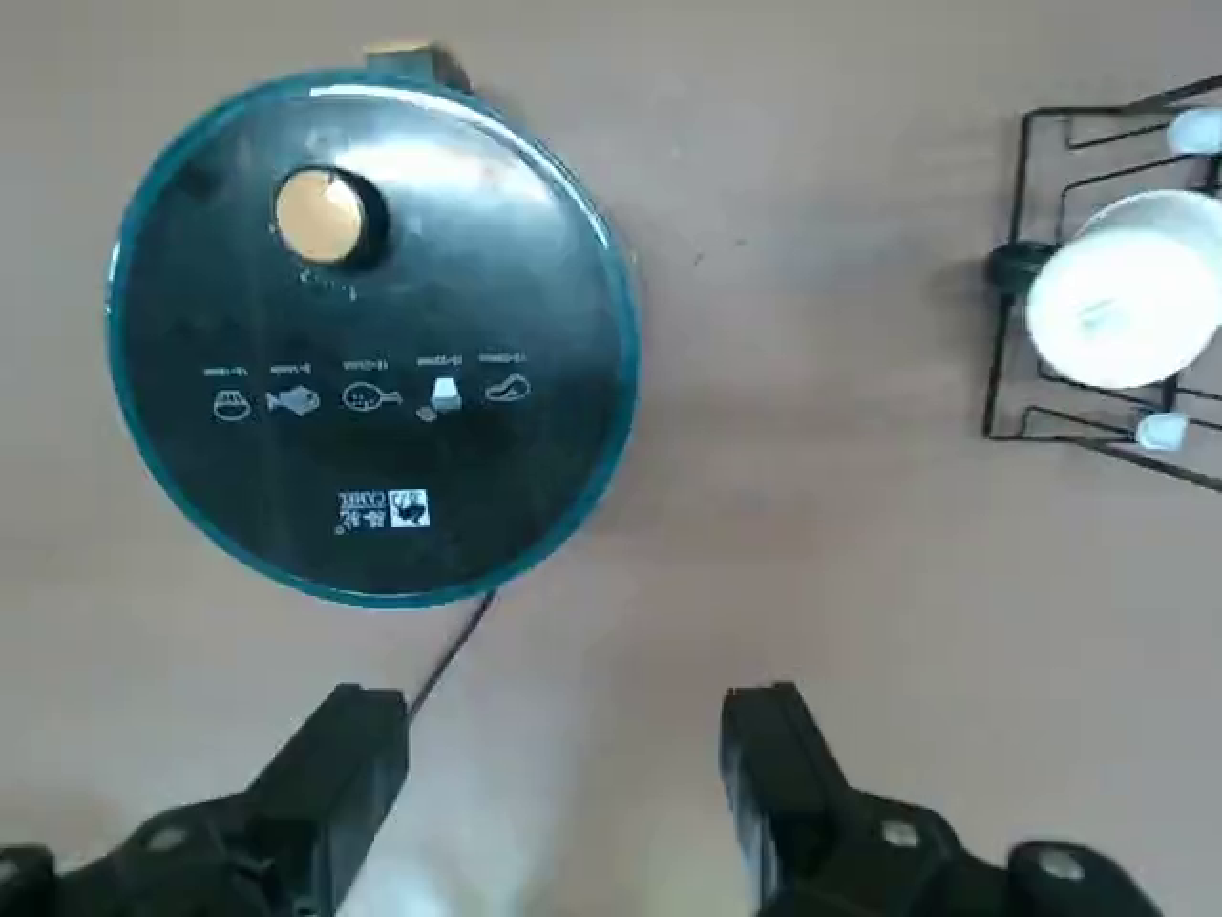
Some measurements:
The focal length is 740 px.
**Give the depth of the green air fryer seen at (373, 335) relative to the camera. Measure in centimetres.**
~28.3 centimetres

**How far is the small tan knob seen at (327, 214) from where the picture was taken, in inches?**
~10.0 inches

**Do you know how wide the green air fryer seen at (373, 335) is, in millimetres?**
~209 millimetres

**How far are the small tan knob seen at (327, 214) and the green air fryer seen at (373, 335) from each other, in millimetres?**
~47 millimetres

